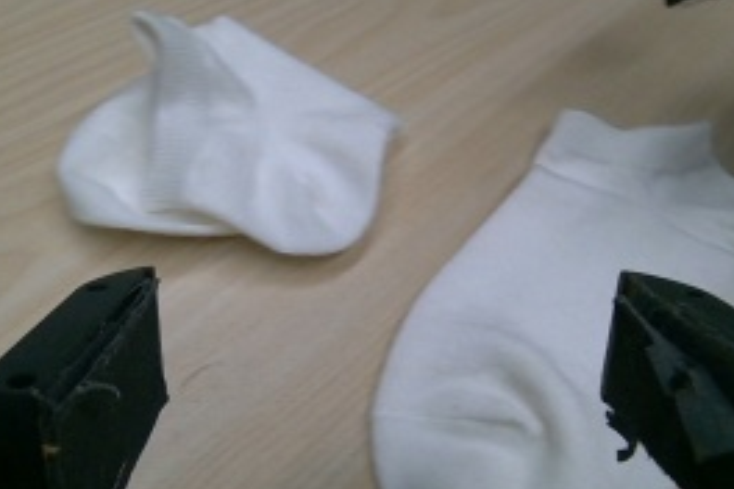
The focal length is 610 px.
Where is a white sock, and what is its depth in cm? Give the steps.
Location: (234, 145)
Endpoints: (95, 111), (381, 154)
Size in pixels = √((381 - 95)² + (154 - 111)²) = 289 px
Physical size ≈ 8.9 cm
Depth = focal length · physical size / size in pixels = 610 · 8.9 / 289 = 18.8 cm
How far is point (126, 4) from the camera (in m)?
0.243
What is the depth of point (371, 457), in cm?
14.5
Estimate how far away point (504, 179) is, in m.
0.210
